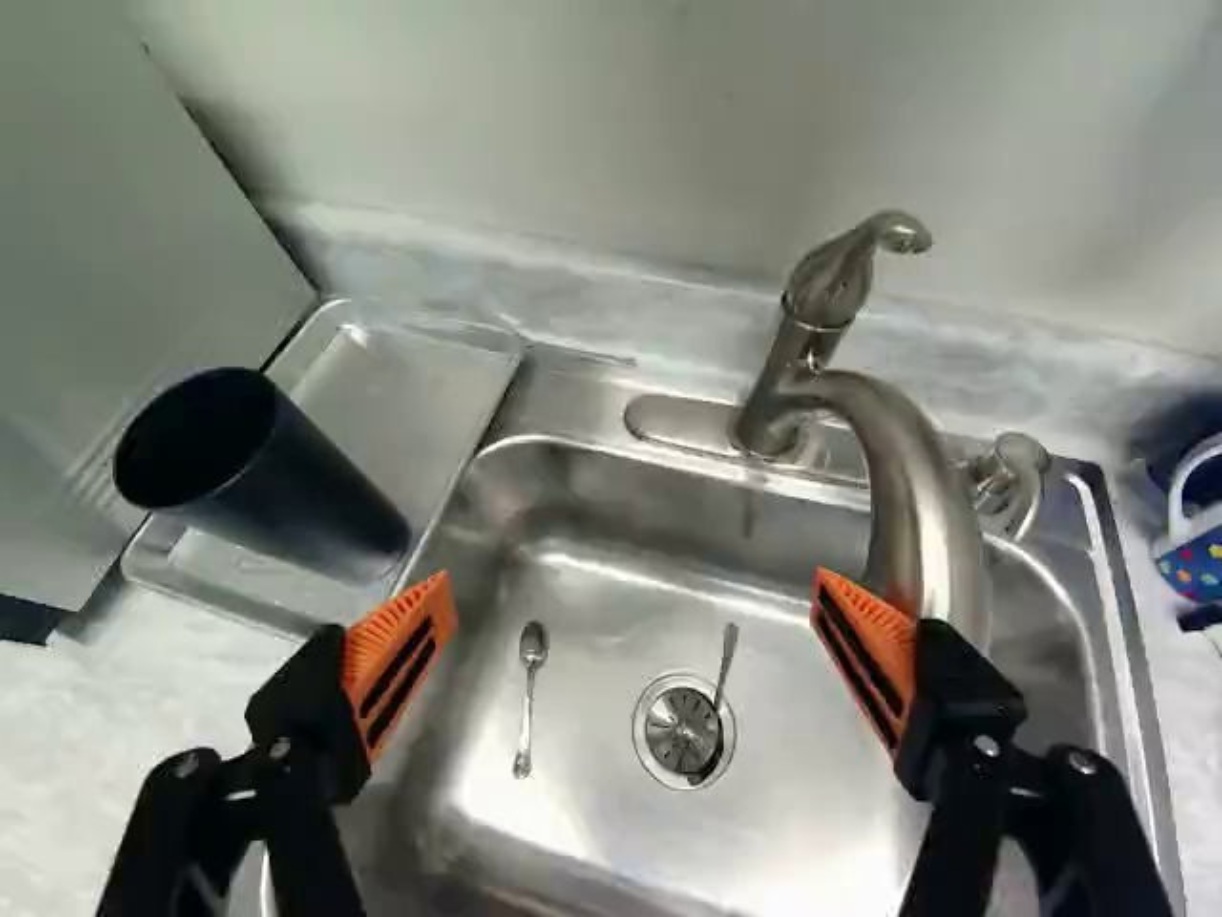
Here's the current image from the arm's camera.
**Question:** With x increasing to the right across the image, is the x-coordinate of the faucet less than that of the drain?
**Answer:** No

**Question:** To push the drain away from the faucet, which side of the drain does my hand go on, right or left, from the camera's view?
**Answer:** Right

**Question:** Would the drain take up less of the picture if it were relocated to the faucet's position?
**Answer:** No

